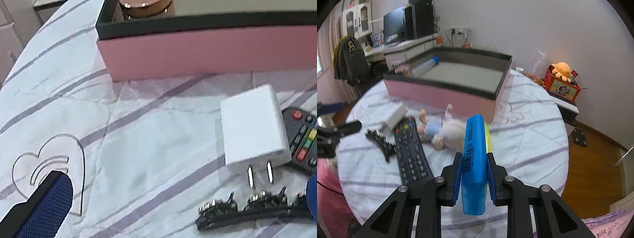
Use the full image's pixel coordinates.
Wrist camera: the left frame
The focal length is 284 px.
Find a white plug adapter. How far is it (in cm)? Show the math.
Pixel: (255, 127)
Edge pixels: (224, 143), (285, 129)
Size in the image = √((285 - 224)² + (143 - 129)²) = 63 px
True size ≈ 3.9 cm
Distance from the camera = focal length × true size / size in the image = 284 × 3.9 / 63 = 17.6 cm
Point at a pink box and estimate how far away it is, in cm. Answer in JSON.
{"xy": [254, 53], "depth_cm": 21.8}
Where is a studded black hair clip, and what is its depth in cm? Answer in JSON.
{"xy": [249, 210], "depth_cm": 15.4}
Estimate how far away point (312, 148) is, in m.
0.175
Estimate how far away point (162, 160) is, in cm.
18.7
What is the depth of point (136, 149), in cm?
19.4
